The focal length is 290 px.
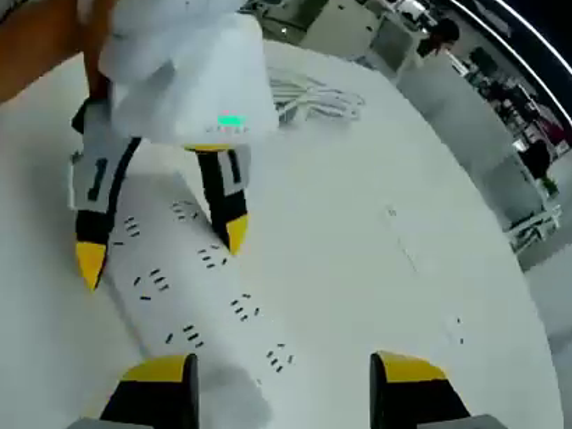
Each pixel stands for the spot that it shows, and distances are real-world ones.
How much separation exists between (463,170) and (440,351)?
860 millimetres

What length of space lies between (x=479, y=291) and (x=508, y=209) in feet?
4.58

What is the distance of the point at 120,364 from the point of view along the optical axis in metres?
0.16

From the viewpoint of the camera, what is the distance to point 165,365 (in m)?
0.09

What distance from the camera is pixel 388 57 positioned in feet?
6.04

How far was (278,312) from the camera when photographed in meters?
0.25

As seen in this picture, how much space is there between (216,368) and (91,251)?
11.7cm

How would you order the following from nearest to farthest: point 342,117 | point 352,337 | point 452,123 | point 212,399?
point 212,399
point 352,337
point 342,117
point 452,123

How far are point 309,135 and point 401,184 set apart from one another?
203 mm

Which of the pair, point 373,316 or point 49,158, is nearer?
point 49,158

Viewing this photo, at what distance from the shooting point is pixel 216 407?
0.565ft

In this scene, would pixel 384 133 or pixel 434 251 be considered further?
pixel 384 133

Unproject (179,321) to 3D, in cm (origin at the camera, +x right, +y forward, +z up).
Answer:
(-7.4, 18.4, -7.3)

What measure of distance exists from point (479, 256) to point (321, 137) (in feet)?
1.53

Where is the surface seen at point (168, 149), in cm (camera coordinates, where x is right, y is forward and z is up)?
(-12.0, 27.9, 6.7)

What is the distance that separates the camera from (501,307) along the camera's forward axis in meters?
0.53

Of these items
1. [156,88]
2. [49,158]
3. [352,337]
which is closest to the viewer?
[156,88]

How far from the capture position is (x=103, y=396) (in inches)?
5.50

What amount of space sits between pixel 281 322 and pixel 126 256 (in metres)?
0.14

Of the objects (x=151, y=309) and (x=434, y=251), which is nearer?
(x=151, y=309)

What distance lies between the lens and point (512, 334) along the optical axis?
1.672 ft

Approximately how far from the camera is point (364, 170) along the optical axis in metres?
0.46

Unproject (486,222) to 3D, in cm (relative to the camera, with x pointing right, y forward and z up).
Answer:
(60.9, 74.9, -1.4)
